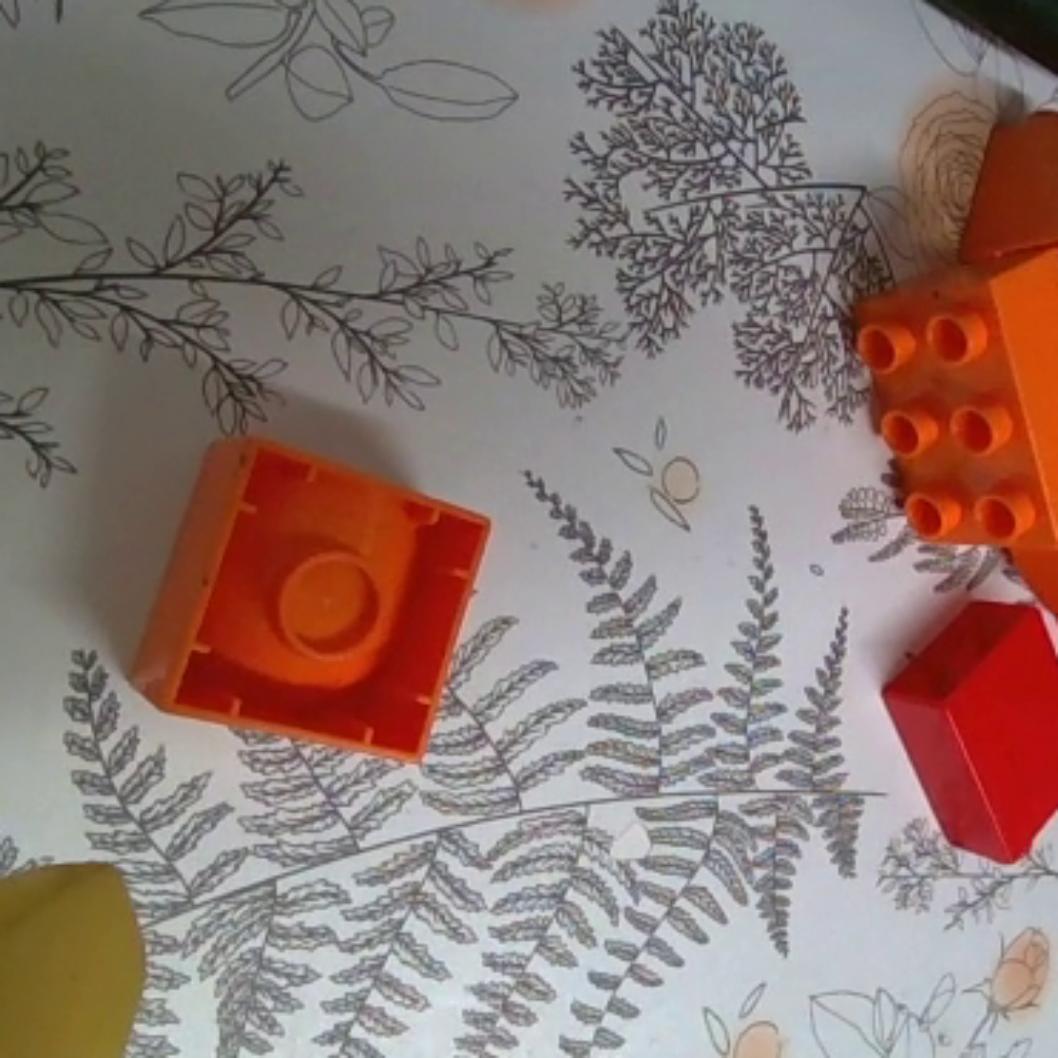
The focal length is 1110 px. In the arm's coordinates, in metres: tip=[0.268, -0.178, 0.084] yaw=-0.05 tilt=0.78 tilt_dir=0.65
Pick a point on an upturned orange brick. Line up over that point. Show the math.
Upturned orange brick: at (315, 600)
Going straight down, the gripper lands at: (369, 766)
Gap right in the image ≈ -0.013 m
Gap up in the image ≈ 0.024 m
Image right, in the arm's axes = (cos(yaw), sin(yaw)) = (cos(-0.05), sin(-0.05)) = (0.999, -0.050)
Image up, in the arm's axes = (-sin(yaw), cos(yaw)) = (0.050, 0.999)
Move = gap right × image right + gap up × image up = -0.013 × (0.999, -0.050) + 0.024 × (0.050, 0.999) = (-0.012, 0.025) m
Goal = tip + move = (0.268, -0.178) + (-0.012, 0.025) = (0.256, -0.153) m
Distance to move = √((-0.012)² + 0.025²) = 0.028 m
Lined up already (within 0.02 m)? 0.028 ≥ 0.02, so no
